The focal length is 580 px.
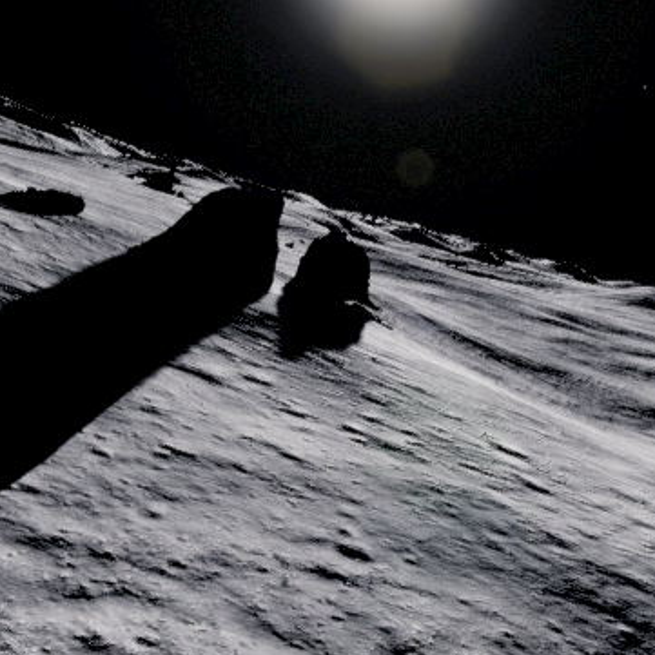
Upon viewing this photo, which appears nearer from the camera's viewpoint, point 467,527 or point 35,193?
point 467,527

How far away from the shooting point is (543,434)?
2698 cm

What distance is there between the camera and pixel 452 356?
197ft

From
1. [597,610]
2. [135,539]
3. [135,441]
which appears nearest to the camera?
[135,539]

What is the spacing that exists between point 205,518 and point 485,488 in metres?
8.71

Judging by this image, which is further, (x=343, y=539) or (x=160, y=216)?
(x=160, y=216)

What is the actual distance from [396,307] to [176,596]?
63.8 meters

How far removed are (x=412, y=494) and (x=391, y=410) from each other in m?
6.49

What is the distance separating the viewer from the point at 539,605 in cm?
1306

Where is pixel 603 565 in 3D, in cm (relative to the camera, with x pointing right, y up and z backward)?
(731, -617, -1548)

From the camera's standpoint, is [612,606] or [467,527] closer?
[612,606]

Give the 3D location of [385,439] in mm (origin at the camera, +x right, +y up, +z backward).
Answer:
(2036, -3548, -19631)

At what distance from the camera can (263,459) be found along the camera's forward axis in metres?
16.1

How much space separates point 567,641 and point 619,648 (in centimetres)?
128

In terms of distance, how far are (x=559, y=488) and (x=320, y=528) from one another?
33.4ft

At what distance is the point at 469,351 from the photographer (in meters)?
70.3

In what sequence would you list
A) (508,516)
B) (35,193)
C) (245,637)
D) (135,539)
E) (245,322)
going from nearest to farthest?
(245,637) < (135,539) < (508,516) < (245,322) < (35,193)

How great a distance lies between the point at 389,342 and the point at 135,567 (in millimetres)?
30227

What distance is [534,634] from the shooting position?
1209 cm

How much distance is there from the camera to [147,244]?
3900 centimetres

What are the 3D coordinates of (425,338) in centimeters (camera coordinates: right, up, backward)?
(1081, -107, -6245)

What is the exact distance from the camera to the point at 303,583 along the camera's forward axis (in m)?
11.9

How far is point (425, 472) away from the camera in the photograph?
1791 centimetres
